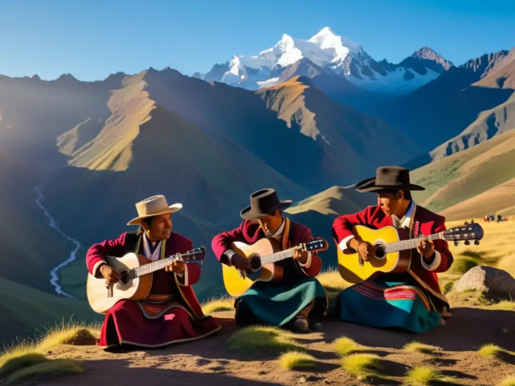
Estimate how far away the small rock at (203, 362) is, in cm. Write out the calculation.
Edges: (195, 362), (210, 362)
True span ≈ 18.4 cm
Apparent span = 210 - 195 = 15 px
Focal length ≈ 520 px
Depth = focal length · true span / apparent span = 520 · 18.4 / 15 = 637.9 cm
